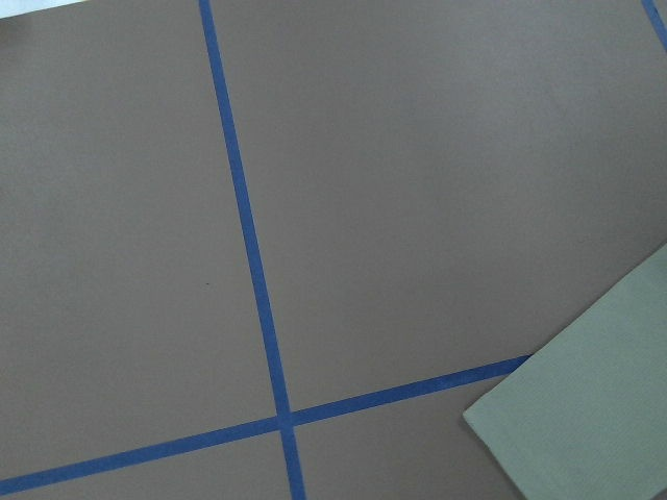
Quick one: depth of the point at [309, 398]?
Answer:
14.0 inches
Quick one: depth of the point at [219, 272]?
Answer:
14.9 inches
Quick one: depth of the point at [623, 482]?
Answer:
13.4 inches
